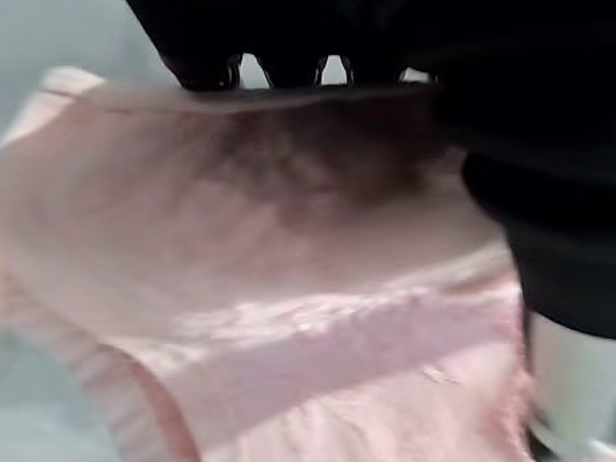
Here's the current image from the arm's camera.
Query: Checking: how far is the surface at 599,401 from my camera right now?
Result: 8.6 cm
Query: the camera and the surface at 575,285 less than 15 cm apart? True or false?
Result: True
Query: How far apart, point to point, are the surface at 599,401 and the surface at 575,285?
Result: 3.6 cm
